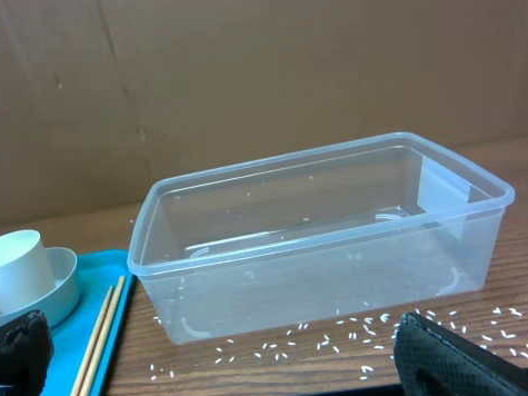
**Question:** Please say whether the teal tray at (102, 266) lies to the right of the robot's hand.
**Answer:** no

**Question:** The small white cup sits on which side of the fingers, left or right?
**Answer:** left

**Question:** How much distance separates the camera from the teal tray?
**Answer:** around 480 mm

